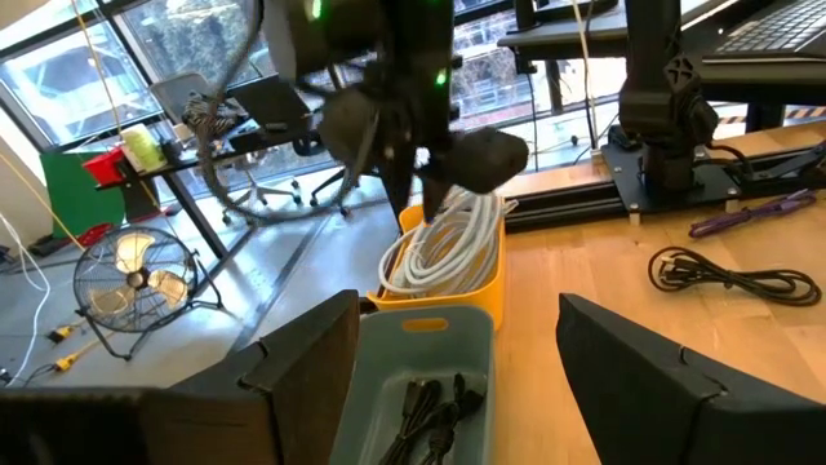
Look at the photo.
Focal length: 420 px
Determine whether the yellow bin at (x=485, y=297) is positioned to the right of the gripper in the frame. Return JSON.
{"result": true}
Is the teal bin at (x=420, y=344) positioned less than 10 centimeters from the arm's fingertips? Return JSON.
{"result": false}
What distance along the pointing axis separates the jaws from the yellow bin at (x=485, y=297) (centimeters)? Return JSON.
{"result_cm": 26.2}
